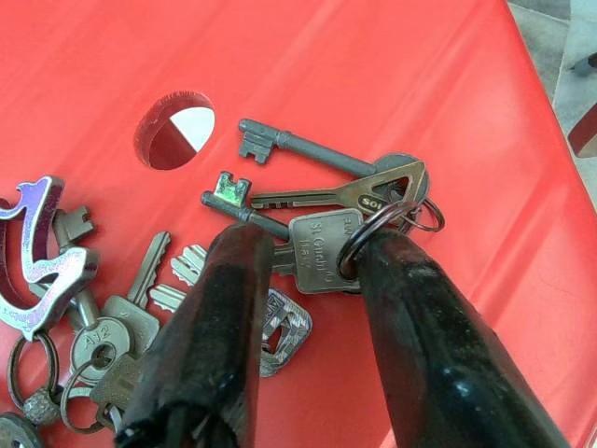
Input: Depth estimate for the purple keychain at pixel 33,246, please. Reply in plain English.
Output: Roughly 11.8 cm from the viewpoint.
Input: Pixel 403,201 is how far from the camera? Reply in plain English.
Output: Looks like 10.9 cm.
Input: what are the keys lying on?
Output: a red plastic surface
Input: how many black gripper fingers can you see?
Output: two
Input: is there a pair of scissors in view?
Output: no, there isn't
